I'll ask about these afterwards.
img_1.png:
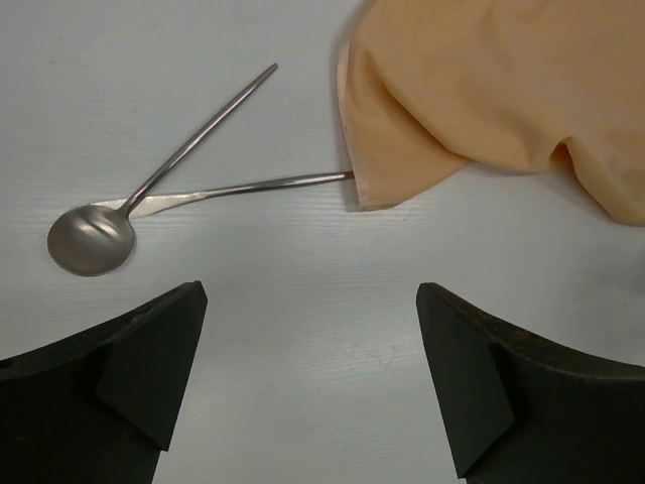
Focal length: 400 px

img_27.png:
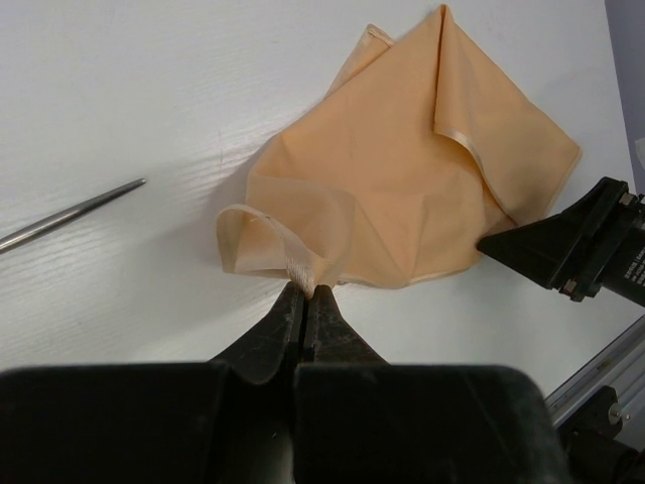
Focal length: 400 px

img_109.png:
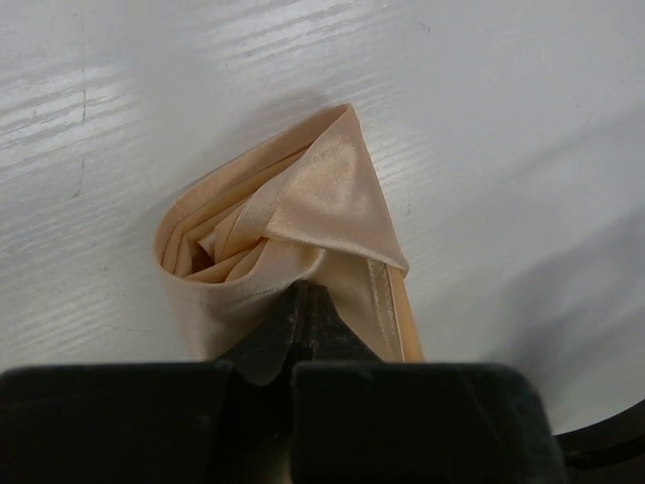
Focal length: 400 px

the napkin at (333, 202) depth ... 13.1 cm.
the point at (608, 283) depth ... 22.6 cm.
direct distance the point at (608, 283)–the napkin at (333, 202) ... 19.1 cm.
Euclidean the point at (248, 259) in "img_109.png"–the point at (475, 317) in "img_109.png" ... 12.8 cm.
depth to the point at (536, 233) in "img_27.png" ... 35.3 cm.
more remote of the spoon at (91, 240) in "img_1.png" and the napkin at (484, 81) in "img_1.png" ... The napkin.
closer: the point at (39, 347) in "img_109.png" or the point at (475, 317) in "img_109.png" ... The point at (39, 347) in "img_109.png".
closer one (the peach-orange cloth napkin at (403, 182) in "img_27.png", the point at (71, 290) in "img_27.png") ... The point at (71, 290) in "img_27.png".
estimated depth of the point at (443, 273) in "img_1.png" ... 36.1 cm.
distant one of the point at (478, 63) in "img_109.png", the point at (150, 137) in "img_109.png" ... The point at (478, 63) in "img_109.png".
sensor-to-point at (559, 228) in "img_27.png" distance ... 34.0 cm.
